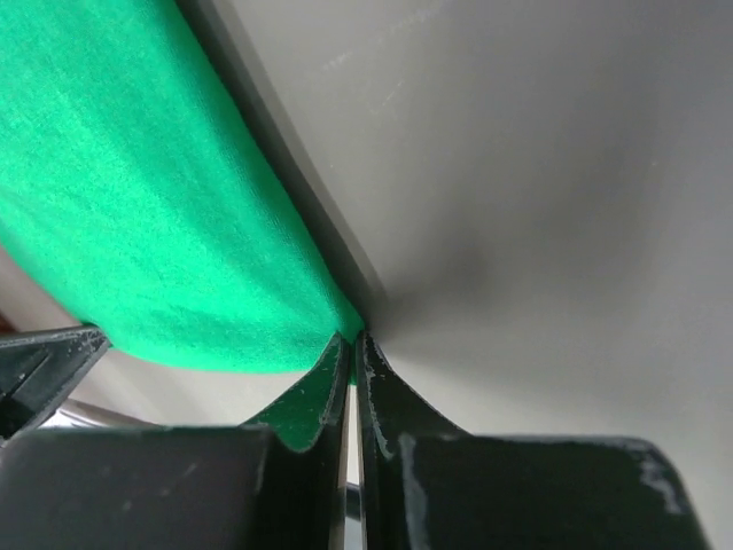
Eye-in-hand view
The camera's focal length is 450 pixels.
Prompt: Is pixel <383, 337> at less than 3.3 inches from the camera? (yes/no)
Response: No

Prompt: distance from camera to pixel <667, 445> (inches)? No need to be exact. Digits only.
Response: 4

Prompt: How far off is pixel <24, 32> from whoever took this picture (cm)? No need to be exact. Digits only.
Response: 13

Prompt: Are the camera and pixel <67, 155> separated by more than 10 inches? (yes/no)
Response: No

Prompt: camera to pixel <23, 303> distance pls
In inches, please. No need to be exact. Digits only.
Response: 15

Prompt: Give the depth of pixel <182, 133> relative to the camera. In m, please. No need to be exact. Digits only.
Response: 0.12

